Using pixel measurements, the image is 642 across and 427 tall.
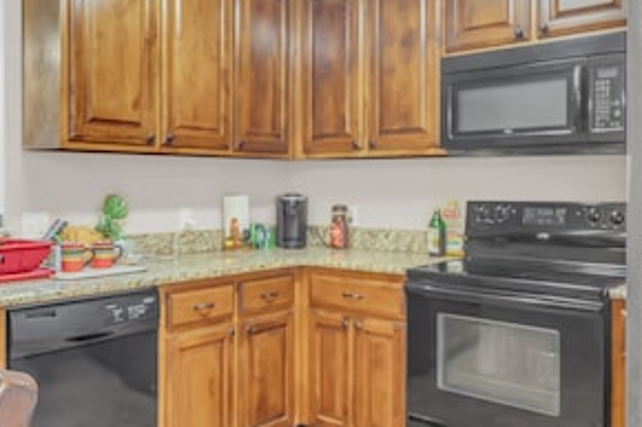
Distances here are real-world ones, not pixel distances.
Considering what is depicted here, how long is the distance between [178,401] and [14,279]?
2.59 feet

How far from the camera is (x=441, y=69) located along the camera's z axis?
9.33ft

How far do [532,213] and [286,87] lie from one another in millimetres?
1381

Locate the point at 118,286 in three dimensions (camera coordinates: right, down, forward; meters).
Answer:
(-0.72, 0.26, 2.27)

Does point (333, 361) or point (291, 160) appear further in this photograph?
point (291, 160)

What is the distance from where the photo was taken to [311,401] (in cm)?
309

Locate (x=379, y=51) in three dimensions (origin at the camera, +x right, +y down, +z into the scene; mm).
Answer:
(278, -792, 3147)

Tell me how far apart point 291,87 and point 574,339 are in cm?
188

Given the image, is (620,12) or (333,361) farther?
(333,361)

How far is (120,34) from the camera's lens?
2591 millimetres

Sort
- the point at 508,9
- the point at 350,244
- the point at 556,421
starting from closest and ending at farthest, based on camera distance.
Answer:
the point at 556,421 → the point at 508,9 → the point at 350,244

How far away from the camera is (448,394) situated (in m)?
2.57

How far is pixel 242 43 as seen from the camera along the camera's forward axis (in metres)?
3.15

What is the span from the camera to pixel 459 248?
319 centimetres

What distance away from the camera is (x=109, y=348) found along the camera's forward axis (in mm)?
2255

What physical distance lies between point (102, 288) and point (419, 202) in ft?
5.67

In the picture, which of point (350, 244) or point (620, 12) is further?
point (350, 244)

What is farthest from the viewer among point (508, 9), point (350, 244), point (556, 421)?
point (350, 244)

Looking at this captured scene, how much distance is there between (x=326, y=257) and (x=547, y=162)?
1.08 metres

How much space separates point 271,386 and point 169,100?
1356 millimetres

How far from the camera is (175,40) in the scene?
2.81 metres

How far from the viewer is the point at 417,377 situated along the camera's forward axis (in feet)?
8.67

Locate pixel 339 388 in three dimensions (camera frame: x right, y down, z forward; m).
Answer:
(0.07, 0.78, 2.97)
